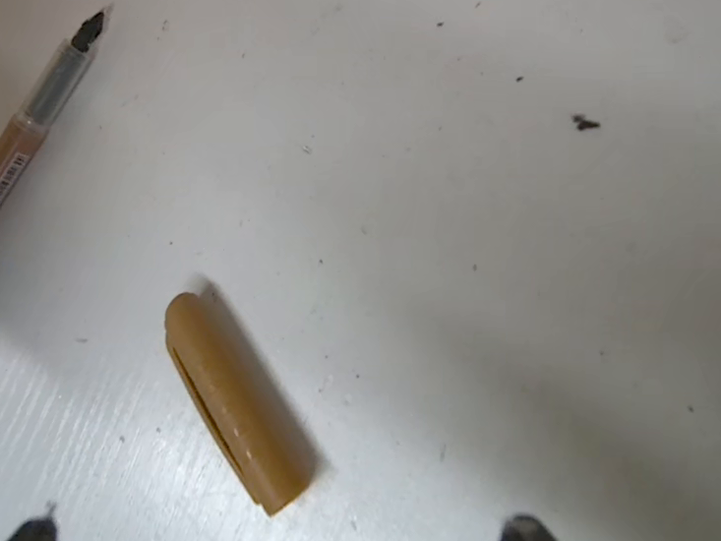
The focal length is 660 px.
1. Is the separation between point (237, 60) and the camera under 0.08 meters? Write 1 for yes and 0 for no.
0
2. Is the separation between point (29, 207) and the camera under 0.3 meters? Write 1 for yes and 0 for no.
1
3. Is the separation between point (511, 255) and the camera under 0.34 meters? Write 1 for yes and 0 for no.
1
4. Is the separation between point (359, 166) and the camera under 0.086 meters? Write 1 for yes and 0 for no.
0
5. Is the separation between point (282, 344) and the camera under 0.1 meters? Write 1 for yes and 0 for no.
0
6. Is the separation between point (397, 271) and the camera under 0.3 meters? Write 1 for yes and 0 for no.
1
